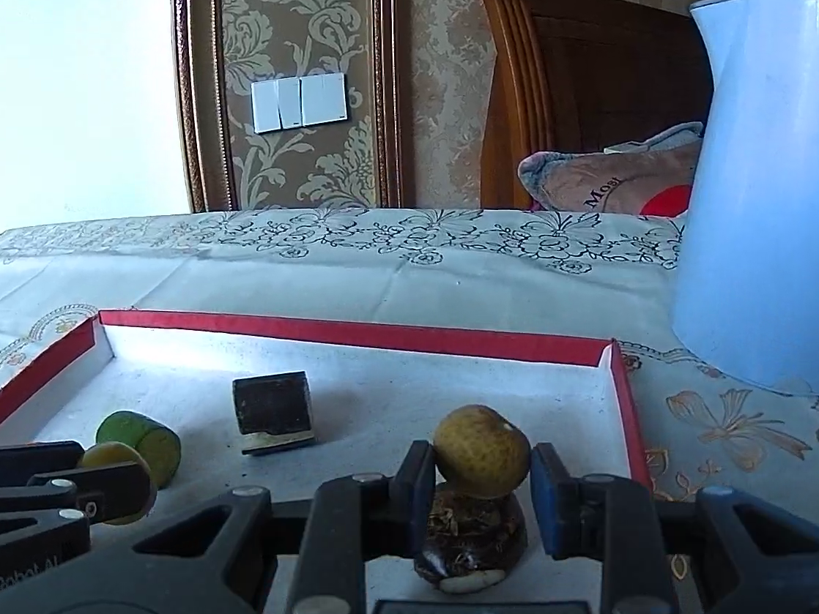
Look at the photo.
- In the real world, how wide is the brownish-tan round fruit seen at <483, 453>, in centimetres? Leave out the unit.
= 2.7
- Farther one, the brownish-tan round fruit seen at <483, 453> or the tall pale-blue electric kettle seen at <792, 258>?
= tall pale-blue electric kettle
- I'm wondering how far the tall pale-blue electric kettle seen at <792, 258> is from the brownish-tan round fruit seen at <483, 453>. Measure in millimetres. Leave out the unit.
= 222
